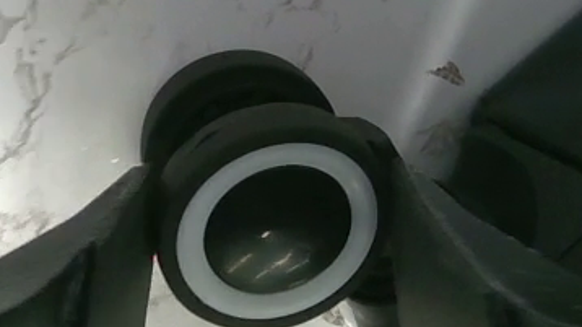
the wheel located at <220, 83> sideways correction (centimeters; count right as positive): -1.4
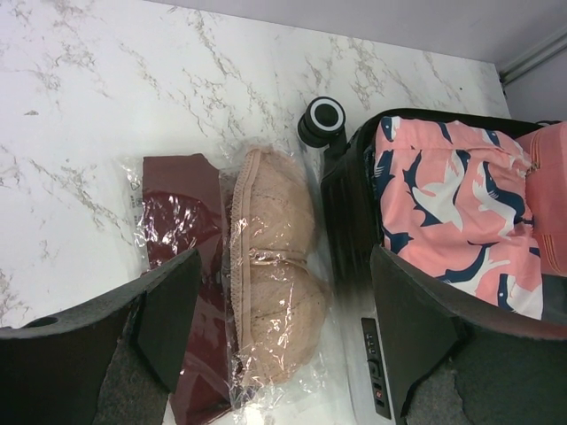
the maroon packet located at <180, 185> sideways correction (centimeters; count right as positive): -11.4
